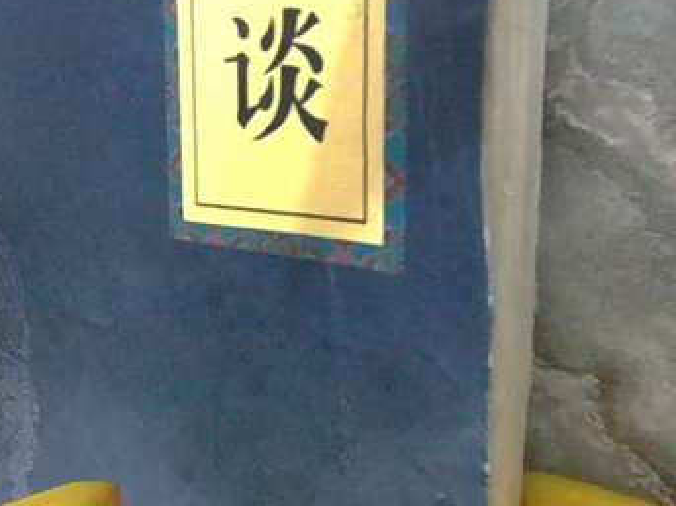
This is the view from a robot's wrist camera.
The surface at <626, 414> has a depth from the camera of 0.086 meters.
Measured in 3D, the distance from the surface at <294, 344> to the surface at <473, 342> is 0.024 meters.
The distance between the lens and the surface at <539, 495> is 0.085 meters.
